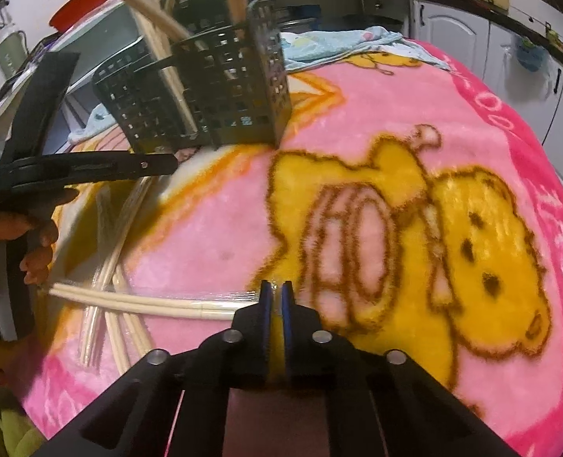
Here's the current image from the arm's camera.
front-most of the spot at pixel column 271, row 192, the spot at pixel column 218, row 349 = The spot at pixel column 218, row 349.
viewer distance to the spot at pixel column 98, row 219 = 18.7 centimetres.
estimated depth of the spot at pixel column 137, row 189 = 18.7 centimetres.
depth reading for the spot at pixel column 356, row 374 = 6.1 centimetres.
the spot at pixel column 242, row 343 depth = 7.5 centimetres.
camera depth of the spot at pixel column 290, row 420 = 8.6 centimetres.
